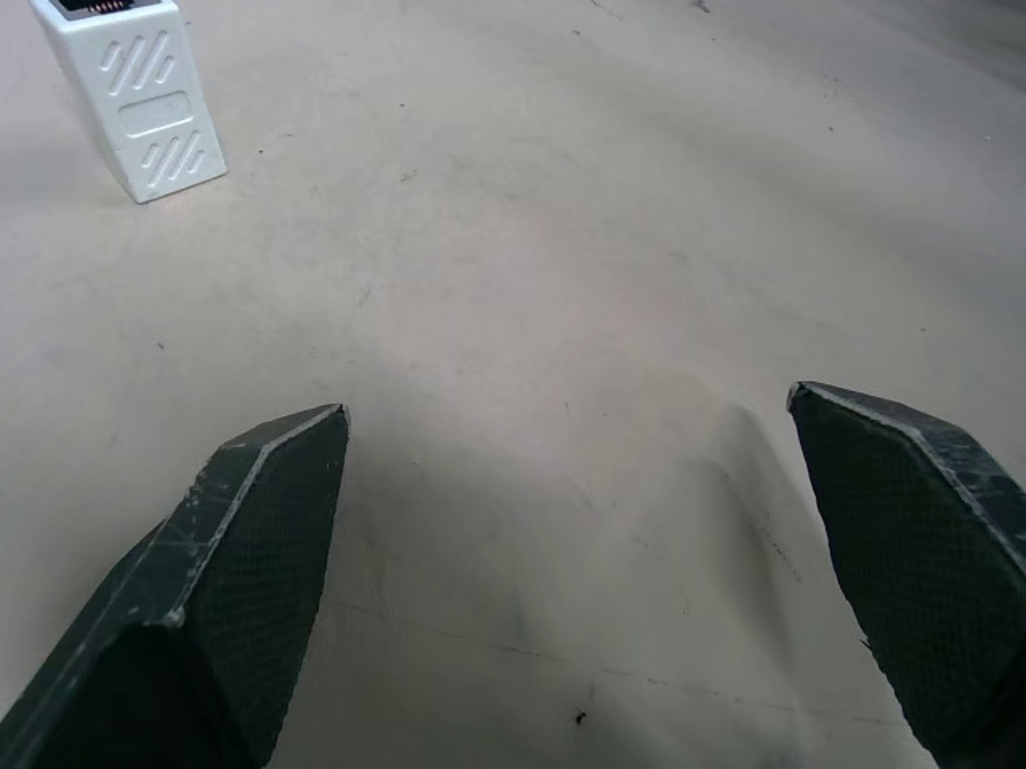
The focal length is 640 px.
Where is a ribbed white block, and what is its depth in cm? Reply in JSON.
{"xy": [132, 92], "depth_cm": 12.0}
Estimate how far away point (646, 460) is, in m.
0.110
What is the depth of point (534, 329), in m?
0.123
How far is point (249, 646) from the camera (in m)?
0.066
